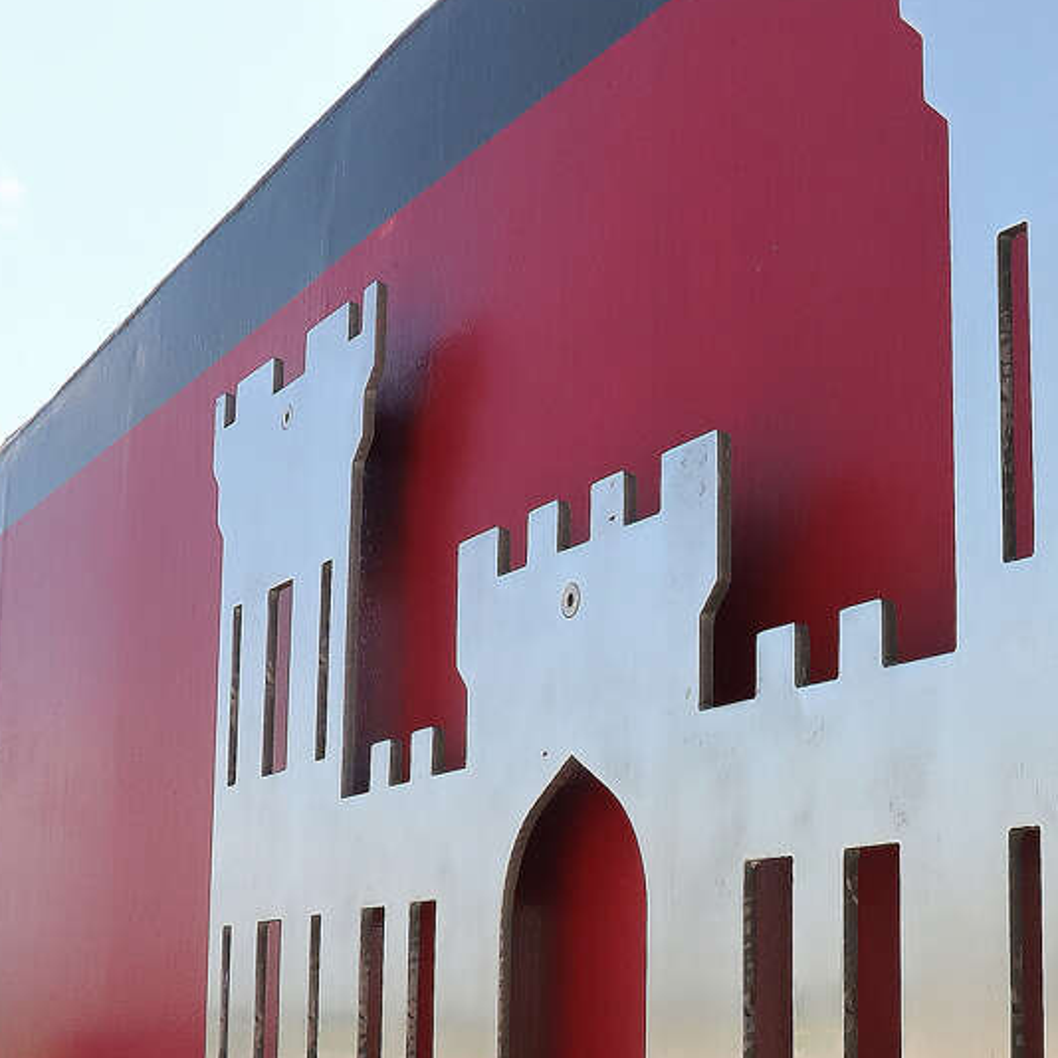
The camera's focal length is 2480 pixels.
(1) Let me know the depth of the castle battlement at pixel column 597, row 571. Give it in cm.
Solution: I'd estimate 174.9 cm.
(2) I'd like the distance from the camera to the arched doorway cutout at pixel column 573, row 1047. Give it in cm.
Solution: About 181.0 cm.
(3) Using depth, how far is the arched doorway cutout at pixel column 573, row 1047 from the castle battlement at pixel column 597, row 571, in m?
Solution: The distance is about 0.350 m.
